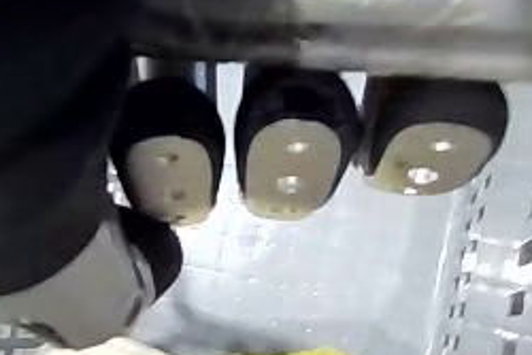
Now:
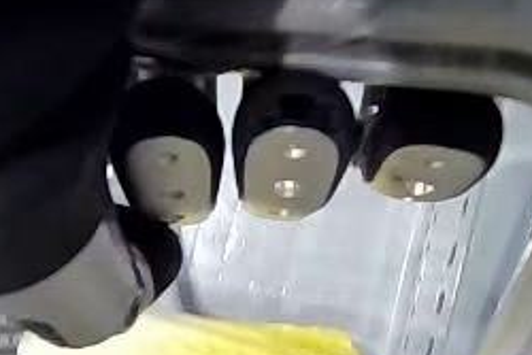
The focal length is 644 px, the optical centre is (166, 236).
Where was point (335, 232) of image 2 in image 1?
out of view
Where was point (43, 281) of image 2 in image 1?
on the gripper
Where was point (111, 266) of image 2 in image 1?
on the gripper
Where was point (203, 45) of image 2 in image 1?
on the gripper
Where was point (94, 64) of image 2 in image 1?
on the gripper
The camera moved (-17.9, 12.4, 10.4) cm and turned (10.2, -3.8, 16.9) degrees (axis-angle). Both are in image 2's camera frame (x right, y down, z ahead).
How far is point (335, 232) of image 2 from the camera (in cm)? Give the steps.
Same point in image 1: out of view, so can't triangulate
Depth ≈ 38.8 cm
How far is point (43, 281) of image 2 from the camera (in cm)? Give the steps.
Same point in image 1: it moves with the camera, so can't triangulate
Depth ≈ 8.0 cm
